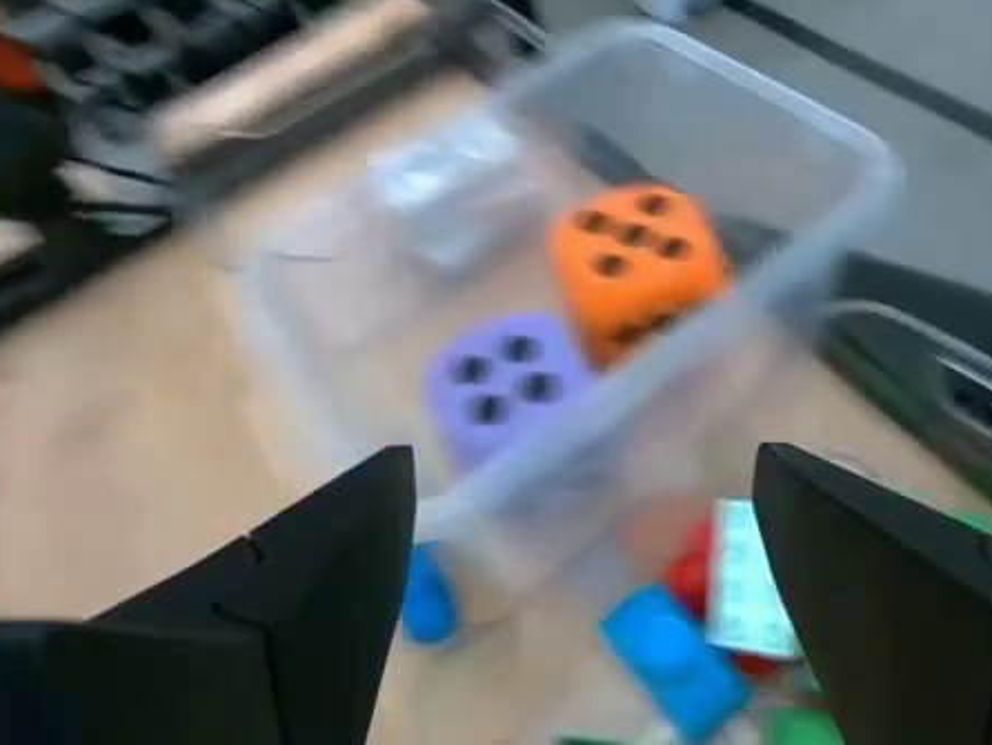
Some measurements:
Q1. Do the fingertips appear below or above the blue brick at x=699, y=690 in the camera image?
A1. above

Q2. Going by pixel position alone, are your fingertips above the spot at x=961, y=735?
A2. yes

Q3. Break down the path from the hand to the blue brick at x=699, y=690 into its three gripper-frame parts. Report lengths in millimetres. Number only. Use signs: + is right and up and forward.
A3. 63, -172, 123

